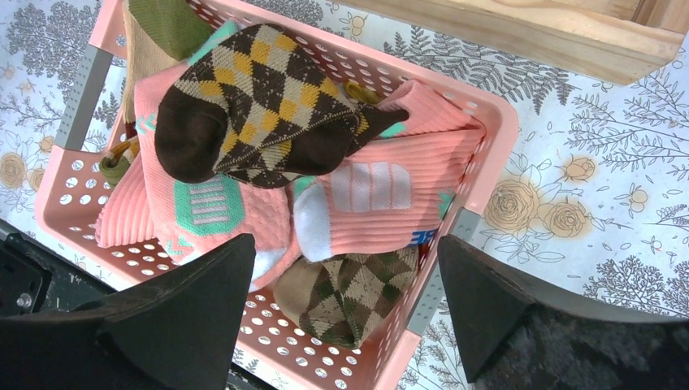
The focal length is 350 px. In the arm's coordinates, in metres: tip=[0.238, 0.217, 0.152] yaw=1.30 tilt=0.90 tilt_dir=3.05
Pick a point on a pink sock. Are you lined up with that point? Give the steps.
Pink sock: at (369, 207)
Where the gripper would land if lowered straight down: (376, 227)
Gap right in the picture ~ -0.005 m
Gap up in the picture ~ 0.013 m
Picture right, in the arm's axes = (cos(yaw), sin(yaw)) = (cos(1.30), sin(1.30)) = (0.267, 0.964)
Picture up, in the arm's axes = (-sin(yaw), cos(yaw)) = (-0.964, 0.267)
Move = gap right * picture right + gap up * picture up = -0.005 * (0.267, 0.964) + 0.013 * (-0.964, 0.267) = (-0.014, -0.001) m
Goal = tip + move = (0.238, 0.217) + (-0.014, -0.001) = (0.224, 0.216) m
Distance to move = sqrt((-0.014)**2 + (-0.001)**2) = 0.014 m
Lined up (within 0.02 m)? 0.014 < 0.02, so yes
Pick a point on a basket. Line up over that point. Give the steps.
Basket: at (319, 366)
Where the gripper would land if lowered straight down: (376, 227)
Gap right in the picture ~ -0.037 m
Gap up in the picture ~ -0.093 m
Picture right, in the arm's axes = (cos(yaw), sin(yaw)) = (cos(1.30), sin(1.30)) = (0.267, 0.964)
Picture up, in the arm's axes = (-sin(yaw), cos(yaw)) = (-0.964, 0.267)
Move = gap right * picture right + gap up * picture up = -0.037 * (0.267, 0.964) + (-0.093) * (-0.964, 0.267) = (0.080, -0.060) m
Goal = tip + move = (0.238, 0.217) + (0.080, -0.060) = (0.318, 0.157) m
Distance to move = sqrt(0.080**2 + (-0.060)**2) = 0.100 m
Lined up before the move (within 0.02 m)? 0.100 >= 0.02, so no
